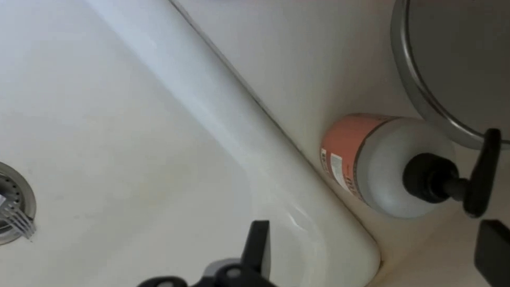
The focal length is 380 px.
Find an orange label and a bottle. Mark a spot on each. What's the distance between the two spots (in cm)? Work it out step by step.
Orange label: pixel (352, 128), depth ≈ 28.9 cm
Bottle: pixel (387, 153), depth ≈ 23.9 cm
Offset across the image ≈ 2.8 cm
Depth offset = 28.9 − 23.9 = 5.0 cm
Straight-line distance = √(offset across the image² + depth offset²) = √(2.8² + 5.0²) = 5.7 cm
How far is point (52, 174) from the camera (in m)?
0.479
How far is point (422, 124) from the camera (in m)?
0.248
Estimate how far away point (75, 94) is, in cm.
46.1
